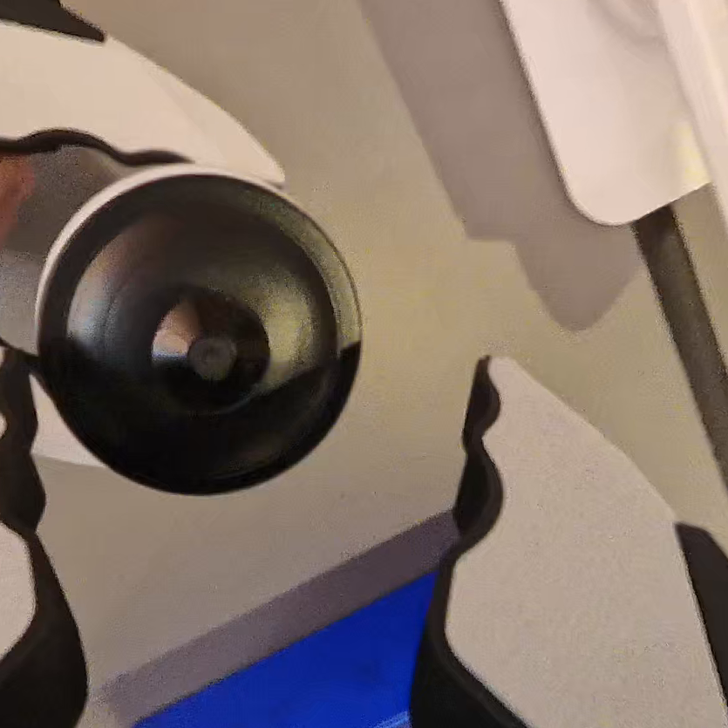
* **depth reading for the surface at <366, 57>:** 0.339 m
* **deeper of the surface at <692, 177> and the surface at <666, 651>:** the surface at <692, 177>
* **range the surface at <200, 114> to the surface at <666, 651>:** 0.155 m
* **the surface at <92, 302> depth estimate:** 0.126 m
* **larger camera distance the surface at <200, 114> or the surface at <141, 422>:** the surface at <200, 114>
